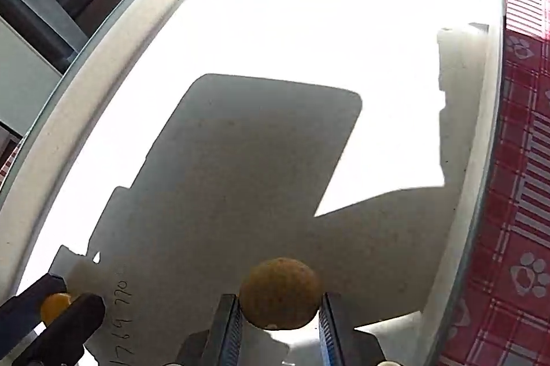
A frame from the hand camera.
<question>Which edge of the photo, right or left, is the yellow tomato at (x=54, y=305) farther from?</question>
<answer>right</answer>
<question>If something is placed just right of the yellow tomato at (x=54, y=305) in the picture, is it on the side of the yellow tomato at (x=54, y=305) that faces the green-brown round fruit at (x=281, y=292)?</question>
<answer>yes</answer>
